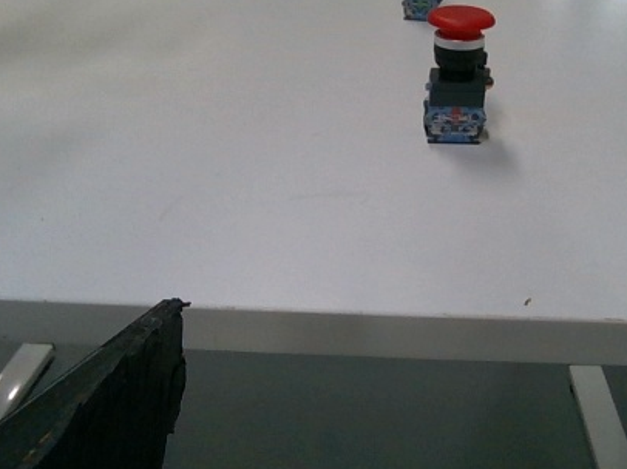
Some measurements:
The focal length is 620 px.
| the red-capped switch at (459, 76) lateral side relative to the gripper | right |
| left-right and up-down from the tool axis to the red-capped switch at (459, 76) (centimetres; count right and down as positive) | (3.7, 5.4) |
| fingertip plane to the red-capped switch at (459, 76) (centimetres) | 26.1 |
